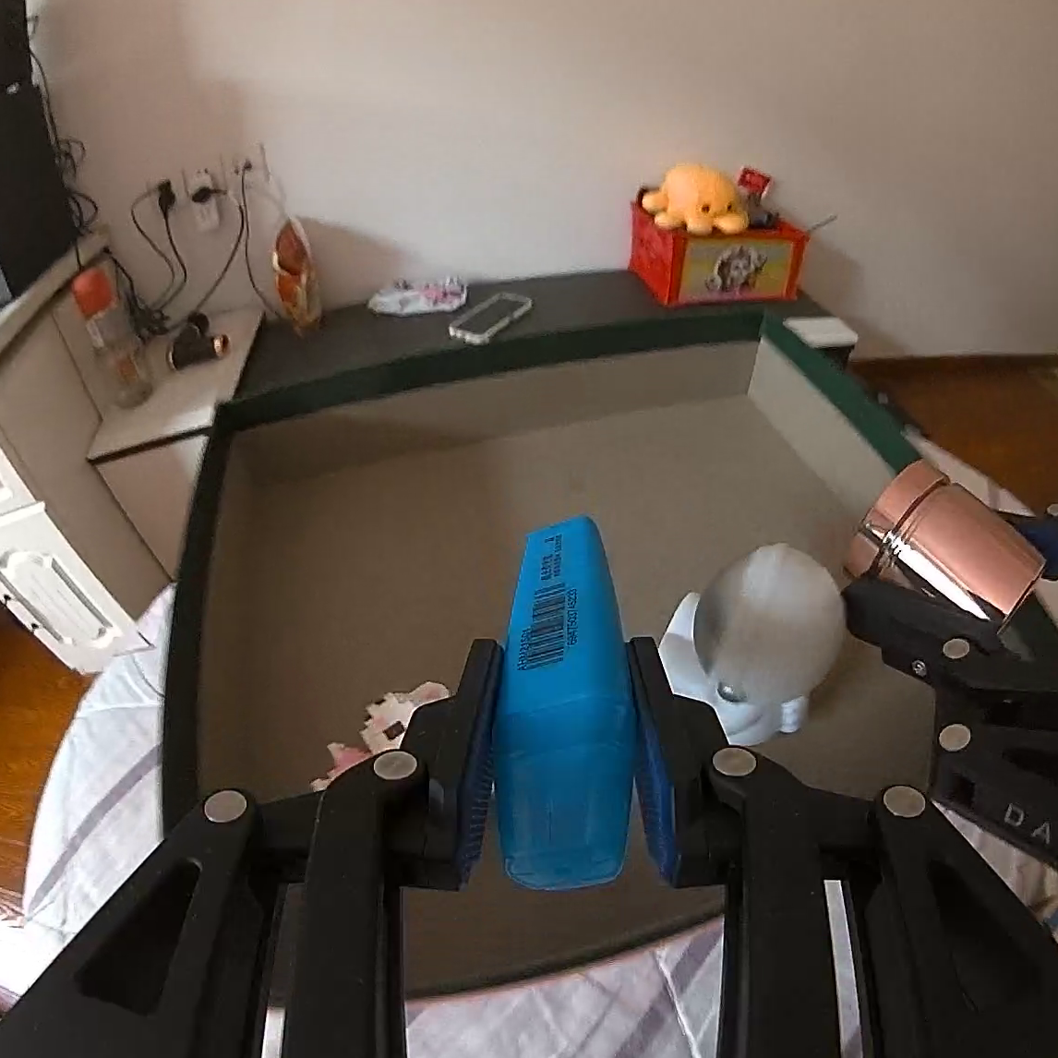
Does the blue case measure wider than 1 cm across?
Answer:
yes
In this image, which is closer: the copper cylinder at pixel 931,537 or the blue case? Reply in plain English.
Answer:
It looks like the blue case is nearer.
